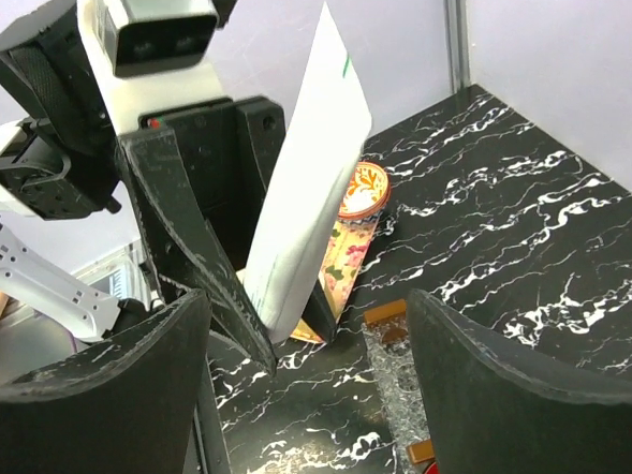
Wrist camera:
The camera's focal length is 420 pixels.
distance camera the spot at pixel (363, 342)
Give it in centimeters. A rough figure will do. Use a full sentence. The estimated depth of the spot at pixel (363, 342) from the camera is 61 centimeters.
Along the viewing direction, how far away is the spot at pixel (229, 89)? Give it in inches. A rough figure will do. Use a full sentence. The spot at pixel (229, 89) is at a depth of 30 inches.
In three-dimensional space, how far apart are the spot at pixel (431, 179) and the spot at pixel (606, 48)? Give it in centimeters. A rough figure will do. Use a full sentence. distance from the spot at pixel (431, 179) to the spot at pixel (606, 48) is roughly 31 centimeters
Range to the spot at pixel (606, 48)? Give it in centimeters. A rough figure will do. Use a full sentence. The spot at pixel (606, 48) lies at roughly 56 centimeters from the camera.
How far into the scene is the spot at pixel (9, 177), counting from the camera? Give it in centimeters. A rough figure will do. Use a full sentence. Measured from the camera, the spot at pixel (9, 177) is 29 centimeters away.
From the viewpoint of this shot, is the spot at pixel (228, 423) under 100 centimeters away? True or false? true
